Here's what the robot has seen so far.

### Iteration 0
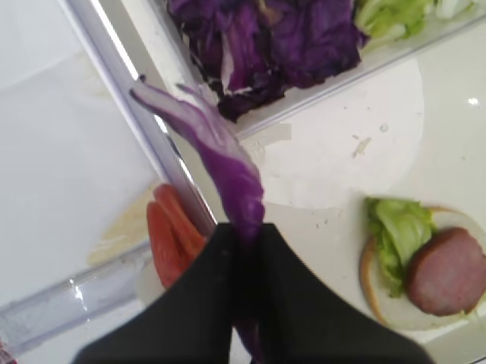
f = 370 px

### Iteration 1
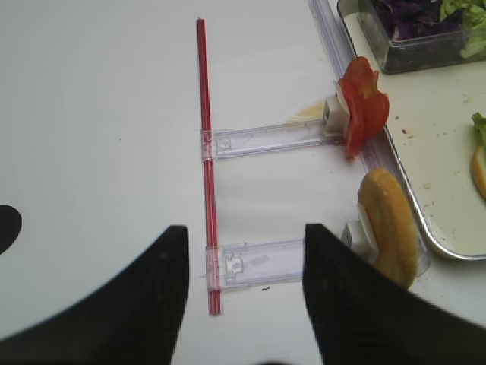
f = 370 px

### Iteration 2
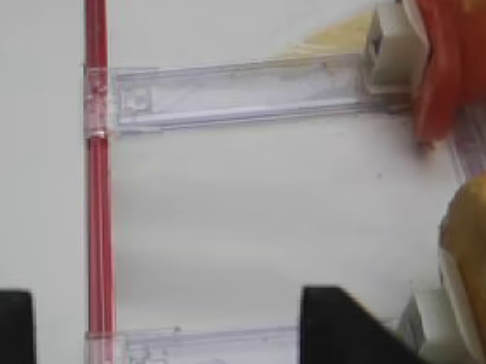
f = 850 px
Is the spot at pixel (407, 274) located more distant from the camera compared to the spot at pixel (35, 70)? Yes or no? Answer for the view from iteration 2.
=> no
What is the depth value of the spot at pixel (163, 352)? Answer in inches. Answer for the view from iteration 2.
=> 13.4 inches
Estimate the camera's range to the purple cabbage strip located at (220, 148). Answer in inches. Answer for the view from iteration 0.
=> 4.3 inches
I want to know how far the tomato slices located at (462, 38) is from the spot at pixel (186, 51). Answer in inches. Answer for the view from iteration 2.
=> 5.2 inches
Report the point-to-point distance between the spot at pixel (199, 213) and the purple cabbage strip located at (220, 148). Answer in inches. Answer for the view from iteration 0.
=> 5.7 inches
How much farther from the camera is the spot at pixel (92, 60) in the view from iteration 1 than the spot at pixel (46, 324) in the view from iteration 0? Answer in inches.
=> 9.7 inches
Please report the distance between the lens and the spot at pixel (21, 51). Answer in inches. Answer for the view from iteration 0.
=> 8.7 inches
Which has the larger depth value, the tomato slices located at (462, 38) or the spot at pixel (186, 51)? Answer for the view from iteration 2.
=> the spot at pixel (186, 51)
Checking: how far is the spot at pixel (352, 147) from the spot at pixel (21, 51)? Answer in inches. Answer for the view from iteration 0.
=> 8.4 inches
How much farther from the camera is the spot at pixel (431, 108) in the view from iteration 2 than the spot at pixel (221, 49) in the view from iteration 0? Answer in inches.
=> 6.3 inches
